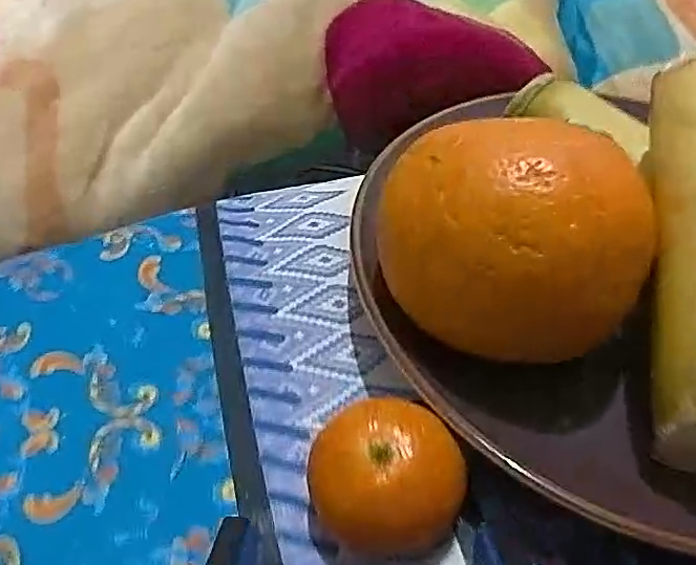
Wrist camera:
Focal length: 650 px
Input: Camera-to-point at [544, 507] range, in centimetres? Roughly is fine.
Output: Around 14 cm.
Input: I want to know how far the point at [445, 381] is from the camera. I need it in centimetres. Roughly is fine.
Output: Around 14 cm.
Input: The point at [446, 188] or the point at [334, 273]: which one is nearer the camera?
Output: The point at [446, 188].
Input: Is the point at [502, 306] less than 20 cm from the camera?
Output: Yes.
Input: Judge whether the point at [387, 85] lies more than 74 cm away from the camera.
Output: No.
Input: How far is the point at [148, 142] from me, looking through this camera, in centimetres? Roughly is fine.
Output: Around 35 cm.
